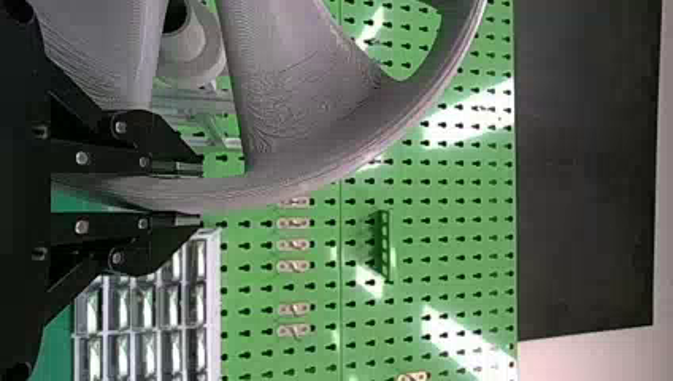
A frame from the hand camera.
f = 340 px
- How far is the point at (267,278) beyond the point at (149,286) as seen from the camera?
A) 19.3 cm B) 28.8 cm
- A
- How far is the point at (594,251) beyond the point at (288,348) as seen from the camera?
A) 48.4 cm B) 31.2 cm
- B
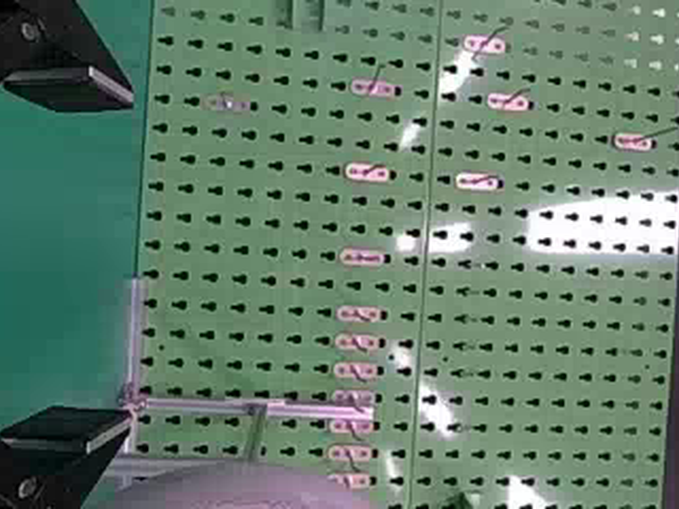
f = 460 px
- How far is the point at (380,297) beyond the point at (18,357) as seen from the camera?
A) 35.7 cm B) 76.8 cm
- A
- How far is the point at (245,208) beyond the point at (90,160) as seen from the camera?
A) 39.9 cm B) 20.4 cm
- B
